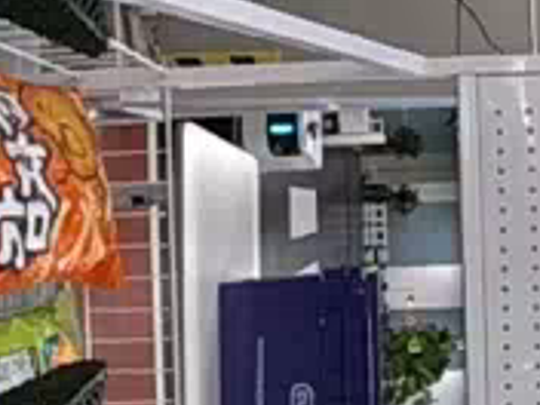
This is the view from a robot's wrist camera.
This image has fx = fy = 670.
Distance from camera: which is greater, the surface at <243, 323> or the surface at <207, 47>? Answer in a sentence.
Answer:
Looking at the surface at <243, 323> and the surface at <207, 47>, the one further back is the surface at <207, 47>.
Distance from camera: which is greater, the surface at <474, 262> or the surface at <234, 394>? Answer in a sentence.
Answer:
Looking at the surface at <474, 262> and the surface at <234, 394>, the one further back is the surface at <234, 394>.
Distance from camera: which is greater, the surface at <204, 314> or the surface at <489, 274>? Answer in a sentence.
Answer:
Looking at the surface at <204, 314> and the surface at <489, 274>, the one further back is the surface at <204, 314>.
